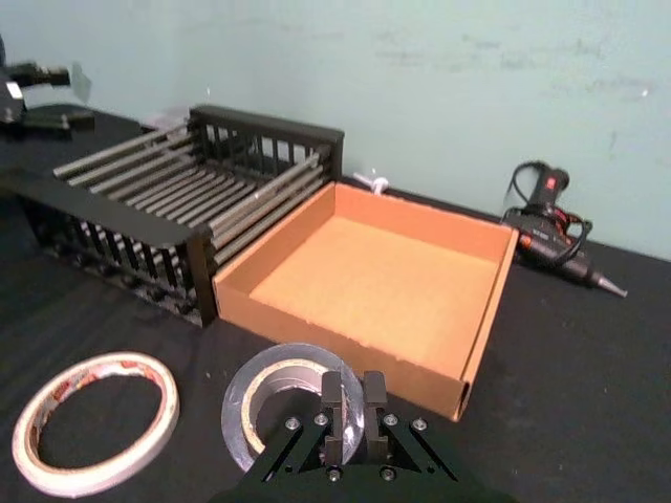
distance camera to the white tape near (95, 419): 0.261 m
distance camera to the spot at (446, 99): 0.462 m
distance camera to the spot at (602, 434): 0.259 m
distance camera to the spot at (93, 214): 0.303 m
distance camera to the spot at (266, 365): 0.187 m
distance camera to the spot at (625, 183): 0.414 m
